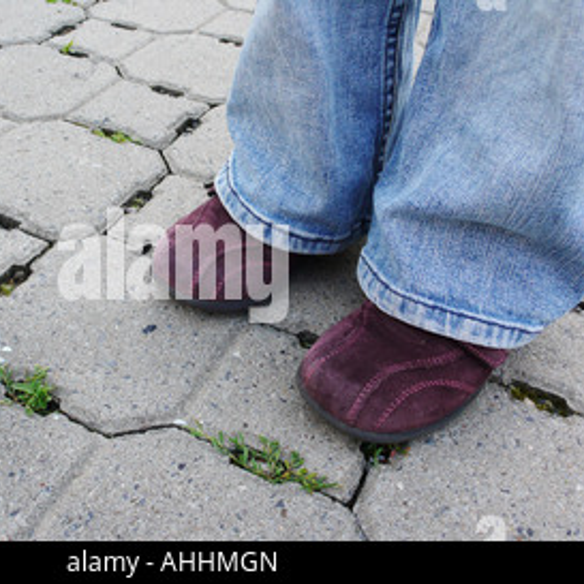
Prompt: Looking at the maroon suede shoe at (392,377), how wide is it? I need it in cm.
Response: 6.9 centimetres.

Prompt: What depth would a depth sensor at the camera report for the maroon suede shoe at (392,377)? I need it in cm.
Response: 52.9 centimetres.

